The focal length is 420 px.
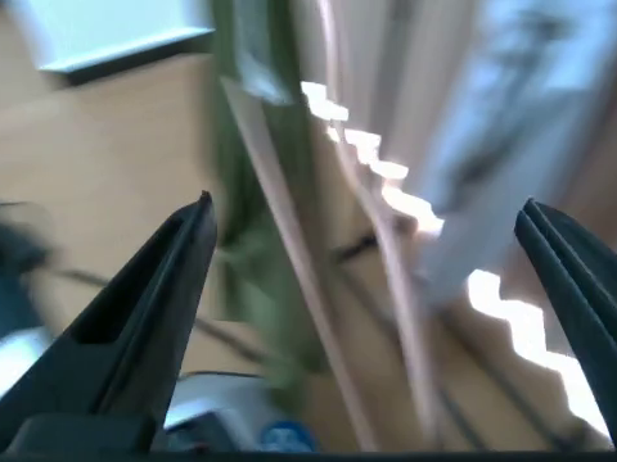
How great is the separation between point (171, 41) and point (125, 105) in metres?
0.377

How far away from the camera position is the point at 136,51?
1.813 m

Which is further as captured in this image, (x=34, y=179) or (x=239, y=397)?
(x=34, y=179)

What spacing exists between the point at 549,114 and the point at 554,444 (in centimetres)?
91.8

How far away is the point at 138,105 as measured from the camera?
1682 millimetres

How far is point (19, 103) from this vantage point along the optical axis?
5.629ft

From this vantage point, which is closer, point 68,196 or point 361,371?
point 361,371

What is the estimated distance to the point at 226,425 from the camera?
72.8 centimetres

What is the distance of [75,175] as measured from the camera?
1.493 metres

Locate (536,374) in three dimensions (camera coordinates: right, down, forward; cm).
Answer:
(58.2, 36.6, 101.2)

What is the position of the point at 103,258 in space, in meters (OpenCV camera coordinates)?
(-0.614, 0.084, 1.293)

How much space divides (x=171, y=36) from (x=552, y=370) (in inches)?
75.76

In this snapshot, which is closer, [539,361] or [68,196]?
[539,361]

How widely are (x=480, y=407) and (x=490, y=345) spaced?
0.161 m

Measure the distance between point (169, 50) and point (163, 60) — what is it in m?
0.068

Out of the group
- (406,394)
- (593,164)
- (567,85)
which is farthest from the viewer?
(406,394)

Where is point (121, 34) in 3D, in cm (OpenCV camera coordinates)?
(-79.1, -83.9, 181.5)

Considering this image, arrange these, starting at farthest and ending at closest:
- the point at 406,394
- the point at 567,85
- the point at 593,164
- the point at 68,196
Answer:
the point at 68,196, the point at 406,394, the point at 593,164, the point at 567,85

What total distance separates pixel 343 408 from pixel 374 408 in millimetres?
75

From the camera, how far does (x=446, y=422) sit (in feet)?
3.196

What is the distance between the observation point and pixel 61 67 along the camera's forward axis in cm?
180.3

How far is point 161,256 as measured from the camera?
0.112 metres

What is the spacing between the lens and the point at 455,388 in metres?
1.012
